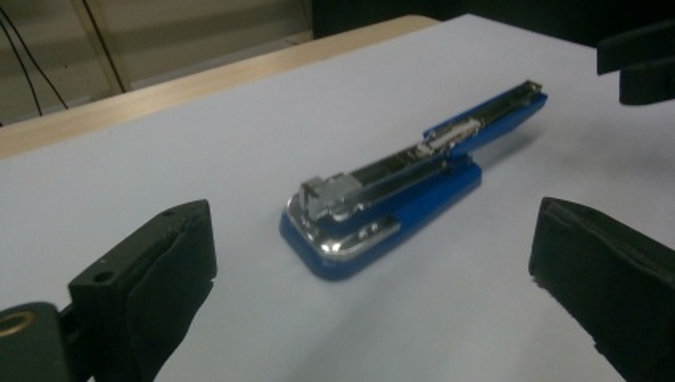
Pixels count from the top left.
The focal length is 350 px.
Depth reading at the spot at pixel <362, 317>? 6.4 inches
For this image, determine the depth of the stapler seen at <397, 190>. 7.6 inches
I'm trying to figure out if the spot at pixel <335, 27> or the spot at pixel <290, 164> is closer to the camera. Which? the spot at pixel <290, 164>
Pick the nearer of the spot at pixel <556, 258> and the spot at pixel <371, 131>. the spot at pixel <556, 258>
